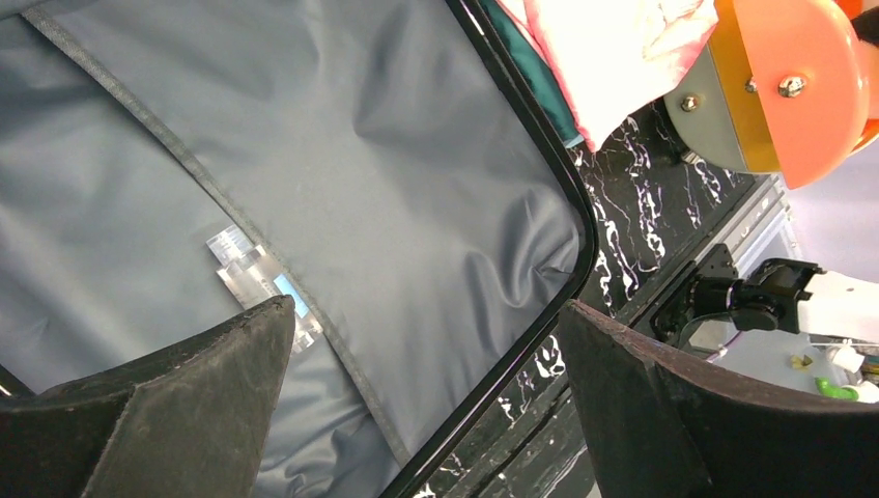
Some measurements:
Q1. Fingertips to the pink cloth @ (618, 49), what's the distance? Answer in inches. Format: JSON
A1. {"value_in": 14.9}

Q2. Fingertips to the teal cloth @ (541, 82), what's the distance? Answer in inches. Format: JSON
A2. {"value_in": 12.5}

